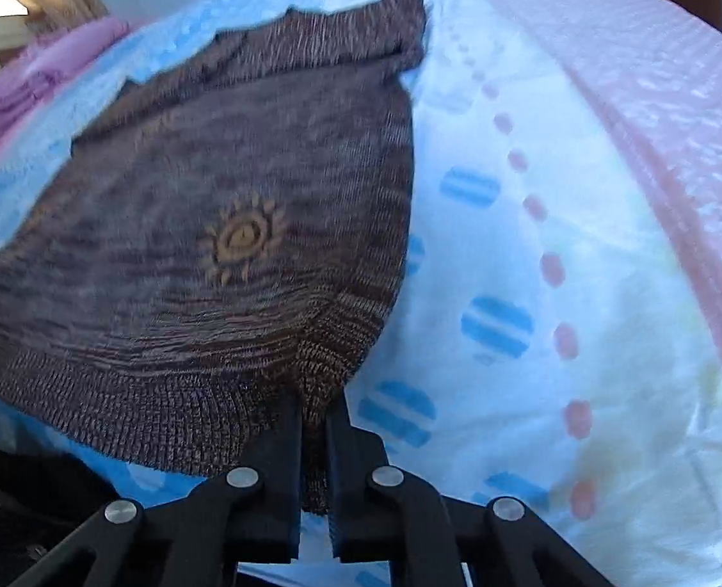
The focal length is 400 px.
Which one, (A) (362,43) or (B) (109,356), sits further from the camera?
(A) (362,43)

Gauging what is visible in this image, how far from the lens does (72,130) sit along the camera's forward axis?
0.446 meters

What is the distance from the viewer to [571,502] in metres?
0.113

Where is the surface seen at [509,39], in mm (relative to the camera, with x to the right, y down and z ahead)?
(137, -218, 273)

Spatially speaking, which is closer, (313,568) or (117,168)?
(313,568)

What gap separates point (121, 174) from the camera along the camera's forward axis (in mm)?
273

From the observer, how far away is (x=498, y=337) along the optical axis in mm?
153

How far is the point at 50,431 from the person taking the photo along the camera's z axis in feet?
0.594

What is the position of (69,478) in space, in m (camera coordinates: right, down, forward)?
(-0.167, 0.111, 0.165)

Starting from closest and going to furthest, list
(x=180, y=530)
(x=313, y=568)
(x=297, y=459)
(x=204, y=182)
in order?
(x=180, y=530)
(x=297, y=459)
(x=313, y=568)
(x=204, y=182)

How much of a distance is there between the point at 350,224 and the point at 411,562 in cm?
15.5

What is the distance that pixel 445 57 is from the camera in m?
0.264

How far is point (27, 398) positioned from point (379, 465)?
0.221m

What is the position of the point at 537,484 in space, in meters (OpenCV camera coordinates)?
(0.067, 0.069, 0.122)

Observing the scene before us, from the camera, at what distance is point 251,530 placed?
0.063m

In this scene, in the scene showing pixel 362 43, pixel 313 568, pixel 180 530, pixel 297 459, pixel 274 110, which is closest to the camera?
pixel 180 530

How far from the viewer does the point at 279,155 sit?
0.747 ft

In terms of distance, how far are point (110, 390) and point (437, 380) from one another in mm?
158

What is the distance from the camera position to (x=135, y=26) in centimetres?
116.1

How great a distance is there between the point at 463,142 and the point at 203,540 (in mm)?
214

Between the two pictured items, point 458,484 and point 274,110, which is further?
point 274,110

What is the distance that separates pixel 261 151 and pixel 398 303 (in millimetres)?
141

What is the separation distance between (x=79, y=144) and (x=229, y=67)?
22.5 cm
